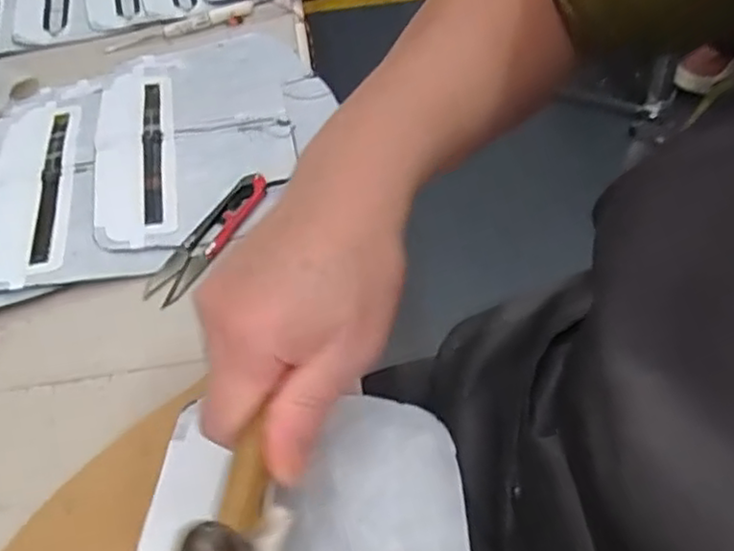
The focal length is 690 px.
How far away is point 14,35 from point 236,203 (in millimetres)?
330

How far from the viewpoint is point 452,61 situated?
0.32m

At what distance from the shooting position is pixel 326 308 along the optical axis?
0.829 ft

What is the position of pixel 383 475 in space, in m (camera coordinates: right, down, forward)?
(0.007, 0.085, 0.293)

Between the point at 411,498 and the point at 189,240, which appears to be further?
the point at 189,240

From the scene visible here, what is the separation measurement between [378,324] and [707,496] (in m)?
0.12

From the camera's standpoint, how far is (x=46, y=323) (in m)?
0.37

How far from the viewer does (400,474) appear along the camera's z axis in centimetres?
29.6

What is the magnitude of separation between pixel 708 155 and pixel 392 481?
176 mm

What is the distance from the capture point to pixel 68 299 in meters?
0.38

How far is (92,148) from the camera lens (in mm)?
462

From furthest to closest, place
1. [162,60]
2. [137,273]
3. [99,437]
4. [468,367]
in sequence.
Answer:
[162,60] > [468,367] > [137,273] > [99,437]

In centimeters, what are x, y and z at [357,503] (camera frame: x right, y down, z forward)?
(-0.4, 9.4, 28.3)

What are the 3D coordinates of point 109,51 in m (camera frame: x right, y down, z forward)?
(-0.218, -0.190, 0.574)

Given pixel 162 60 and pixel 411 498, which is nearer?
pixel 411 498

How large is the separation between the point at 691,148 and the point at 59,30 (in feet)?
1.79

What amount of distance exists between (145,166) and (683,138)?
12.64 inches

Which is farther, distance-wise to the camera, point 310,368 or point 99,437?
point 99,437

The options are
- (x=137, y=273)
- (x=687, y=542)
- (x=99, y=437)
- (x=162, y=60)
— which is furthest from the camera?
(x=162, y=60)

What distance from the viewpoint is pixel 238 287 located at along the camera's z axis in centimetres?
25.6

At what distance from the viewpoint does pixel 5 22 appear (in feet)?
1.97

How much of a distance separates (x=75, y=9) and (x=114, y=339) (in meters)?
0.41

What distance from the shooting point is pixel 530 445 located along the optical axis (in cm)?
41.6
